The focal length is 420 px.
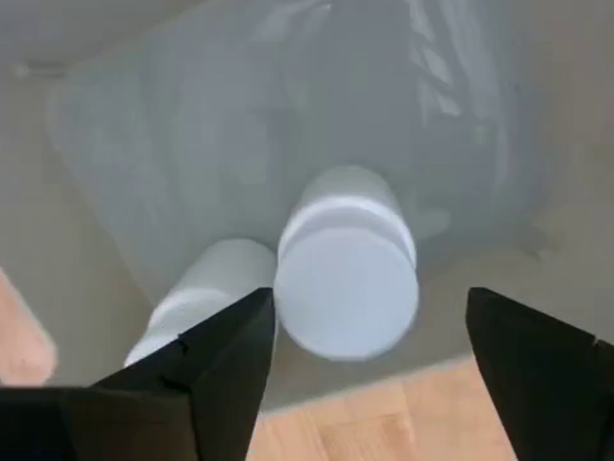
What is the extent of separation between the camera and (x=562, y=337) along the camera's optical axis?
7.1 cm

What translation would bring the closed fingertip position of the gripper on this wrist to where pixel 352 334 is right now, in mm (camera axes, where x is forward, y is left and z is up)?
(-9, 5, -6)

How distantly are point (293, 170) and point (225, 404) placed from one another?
106 millimetres

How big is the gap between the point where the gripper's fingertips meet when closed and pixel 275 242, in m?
0.072

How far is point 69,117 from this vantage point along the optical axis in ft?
0.540

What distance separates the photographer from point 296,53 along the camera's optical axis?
5.83 inches

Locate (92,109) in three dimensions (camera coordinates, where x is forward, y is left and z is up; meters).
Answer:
(0.163, 0.082, 0.046)

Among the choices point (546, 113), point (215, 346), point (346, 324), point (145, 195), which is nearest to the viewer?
point (215, 346)

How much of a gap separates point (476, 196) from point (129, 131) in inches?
5.44

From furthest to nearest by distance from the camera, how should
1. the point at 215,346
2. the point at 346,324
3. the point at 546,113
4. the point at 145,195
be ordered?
the point at 145,195 → the point at 546,113 → the point at 346,324 → the point at 215,346

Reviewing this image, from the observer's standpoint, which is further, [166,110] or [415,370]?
[415,370]

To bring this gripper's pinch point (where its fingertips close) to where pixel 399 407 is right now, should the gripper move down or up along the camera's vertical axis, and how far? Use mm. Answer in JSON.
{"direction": "down", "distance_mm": 68}

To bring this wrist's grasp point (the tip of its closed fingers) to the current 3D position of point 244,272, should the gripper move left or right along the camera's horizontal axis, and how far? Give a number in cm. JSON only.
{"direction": "left", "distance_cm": 3.7}

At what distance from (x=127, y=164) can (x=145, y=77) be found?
0.035 meters

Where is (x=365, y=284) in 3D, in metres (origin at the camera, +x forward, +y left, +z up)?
(0.096, -0.014, -0.013)

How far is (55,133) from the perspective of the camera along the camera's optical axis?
168 millimetres

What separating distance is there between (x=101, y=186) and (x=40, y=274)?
55mm

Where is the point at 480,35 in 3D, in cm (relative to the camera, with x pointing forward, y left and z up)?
(14.0, -6.0, 6.8)

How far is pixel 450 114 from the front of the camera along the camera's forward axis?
150 mm

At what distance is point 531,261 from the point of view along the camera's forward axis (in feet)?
0.545

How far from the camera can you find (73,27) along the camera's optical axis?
153 millimetres

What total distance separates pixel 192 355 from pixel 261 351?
26mm

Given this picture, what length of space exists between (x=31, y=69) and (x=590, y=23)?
20.2 centimetres

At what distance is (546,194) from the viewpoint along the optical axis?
0.156m

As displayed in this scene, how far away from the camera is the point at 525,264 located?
0.167 meters

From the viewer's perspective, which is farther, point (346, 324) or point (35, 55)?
point (35, 55)

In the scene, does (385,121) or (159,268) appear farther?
(159,268)
